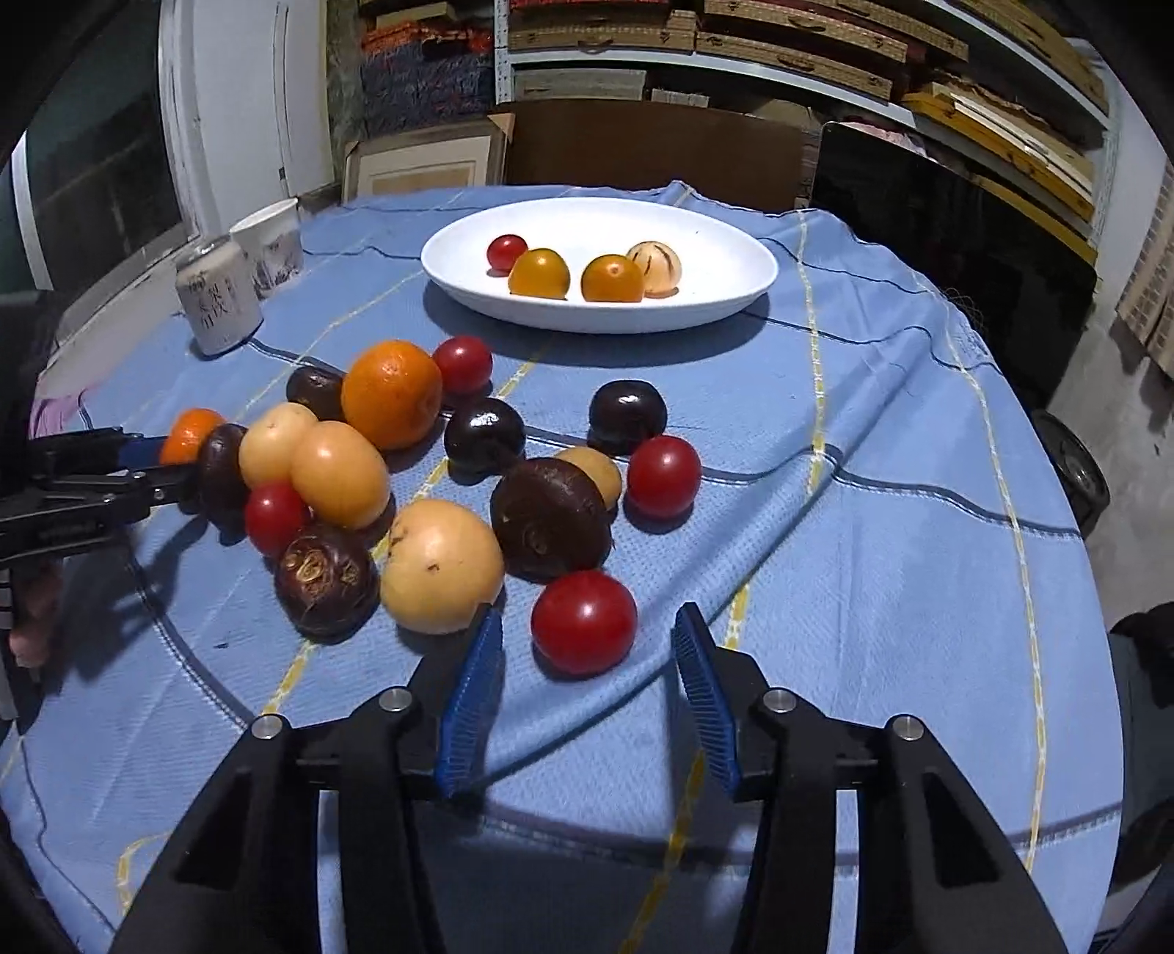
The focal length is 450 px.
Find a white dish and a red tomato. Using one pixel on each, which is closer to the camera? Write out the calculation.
White dish: at (734, 294), depth ≈ 22.2 cm
Red tomato: at (585, 622), depth ≈ 11.9 cm
Comparison: 11.9 < 22.2
Closer to the camera: red tomato
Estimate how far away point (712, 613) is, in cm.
13.6
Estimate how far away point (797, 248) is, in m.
0.381
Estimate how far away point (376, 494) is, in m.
0.153
